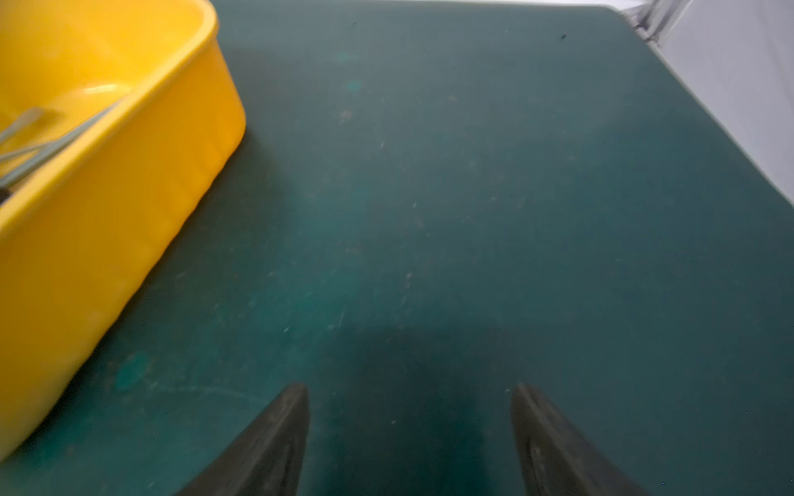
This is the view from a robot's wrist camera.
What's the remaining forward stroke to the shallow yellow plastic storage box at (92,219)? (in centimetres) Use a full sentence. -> The fingertips would come level with the shallow yellow plastic storage box at (92,219) after a forward move of 3.7 cm.
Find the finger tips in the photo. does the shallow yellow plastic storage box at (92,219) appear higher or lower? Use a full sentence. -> The shallow yellow plastic storage box at (92,219) is higher in the photo.
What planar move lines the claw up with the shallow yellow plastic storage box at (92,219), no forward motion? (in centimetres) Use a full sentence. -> The sideways and vertical offset from the gripper's axis to the shallow yellow plastic storage box at (92,219) is 12.0 cm left and 4.8 cm up.
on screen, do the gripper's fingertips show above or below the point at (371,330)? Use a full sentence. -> The gripper's fingertips appear below the point at (371,330) in the shot.
